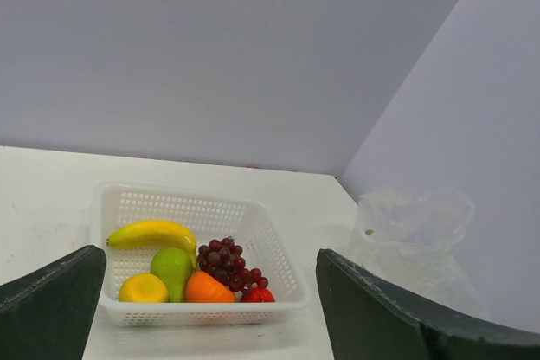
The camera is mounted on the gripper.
Question: Relative to my fingertips, how far to the side is the basket located at (202, 312)?
(a) 25 mm to the right
(b) 25 mm to the left
Answer: (b)

Question: how far ahead of the gripper tips is the basket located at (202, 312) along its axis
(a) 155 mm
(b) 330 mm
Answer: (a)

